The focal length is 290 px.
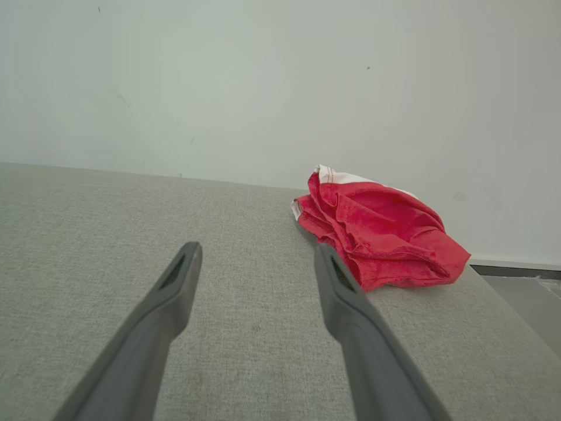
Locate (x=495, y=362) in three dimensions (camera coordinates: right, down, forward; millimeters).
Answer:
(173, 123, 236)

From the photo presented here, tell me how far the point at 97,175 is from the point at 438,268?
43.7 centimetres

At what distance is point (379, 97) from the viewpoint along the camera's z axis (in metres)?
0.657

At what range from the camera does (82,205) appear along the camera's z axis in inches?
11.95

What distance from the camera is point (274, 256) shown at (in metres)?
0.289

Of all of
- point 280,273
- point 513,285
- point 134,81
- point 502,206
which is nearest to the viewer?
point 280,273

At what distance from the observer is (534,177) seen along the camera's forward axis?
80.6cm

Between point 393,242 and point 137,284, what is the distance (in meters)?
0.236

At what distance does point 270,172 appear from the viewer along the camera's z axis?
724 millimetres

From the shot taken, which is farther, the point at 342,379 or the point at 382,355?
the point at 342,379

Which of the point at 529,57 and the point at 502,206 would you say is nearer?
the point at 529,57

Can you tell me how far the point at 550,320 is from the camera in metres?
0.878

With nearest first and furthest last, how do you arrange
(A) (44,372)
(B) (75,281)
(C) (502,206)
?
(A) (44,372) < (B) (75,281) < (C) (502,206)

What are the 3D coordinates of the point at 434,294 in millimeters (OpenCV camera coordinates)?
(153, 84, 294)

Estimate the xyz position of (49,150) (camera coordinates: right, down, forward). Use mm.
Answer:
(-551, -143, 637)

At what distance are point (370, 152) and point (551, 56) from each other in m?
0.444

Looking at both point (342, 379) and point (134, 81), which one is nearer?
point (342, 379)

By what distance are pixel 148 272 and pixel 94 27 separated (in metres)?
0.577

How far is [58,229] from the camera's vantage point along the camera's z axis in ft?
0.847

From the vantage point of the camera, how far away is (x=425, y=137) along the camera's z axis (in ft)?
2.346

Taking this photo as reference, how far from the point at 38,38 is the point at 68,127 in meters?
0.182

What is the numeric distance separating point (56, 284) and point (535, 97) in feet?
3.180

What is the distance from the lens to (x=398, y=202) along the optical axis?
1.092ft
